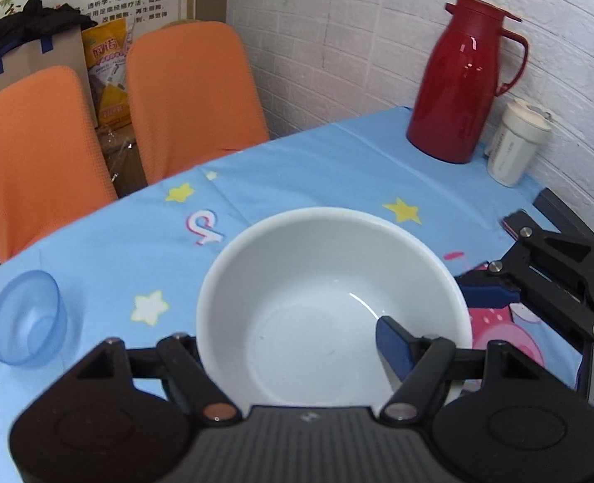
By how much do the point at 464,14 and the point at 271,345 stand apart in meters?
0.51

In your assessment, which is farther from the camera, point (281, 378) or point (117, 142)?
point (117, 142)

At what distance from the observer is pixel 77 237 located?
0.30 m

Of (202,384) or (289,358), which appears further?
(289,358)

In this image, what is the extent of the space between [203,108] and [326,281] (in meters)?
0.76

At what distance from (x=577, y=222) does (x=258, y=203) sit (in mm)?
509

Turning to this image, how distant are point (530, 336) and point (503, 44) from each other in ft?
1.58

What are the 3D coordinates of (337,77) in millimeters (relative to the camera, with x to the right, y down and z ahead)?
(101, -434, 730)

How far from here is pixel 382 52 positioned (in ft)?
1.93

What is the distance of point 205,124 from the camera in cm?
77.3

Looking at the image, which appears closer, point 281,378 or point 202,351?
point 202,351

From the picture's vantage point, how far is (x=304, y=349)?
13.5 cm

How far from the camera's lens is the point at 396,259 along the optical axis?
0.446 ft

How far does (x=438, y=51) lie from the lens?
0.39 m

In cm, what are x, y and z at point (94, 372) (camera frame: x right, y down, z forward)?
(-6.0, 3.8, 7.0)

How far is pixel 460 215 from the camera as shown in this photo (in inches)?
14.85

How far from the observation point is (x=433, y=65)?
0.40 meters

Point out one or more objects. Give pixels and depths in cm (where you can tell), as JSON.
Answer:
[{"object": "white bowl", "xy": [331, 302], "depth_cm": 14.7}, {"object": "red jug", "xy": [464, 82], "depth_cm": 38.4}, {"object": "small blue bowl", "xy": [26, 319]}, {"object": "counter", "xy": [302, 169], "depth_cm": 41.4}, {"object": "white cup", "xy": [514, 144], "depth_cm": 39.0}]
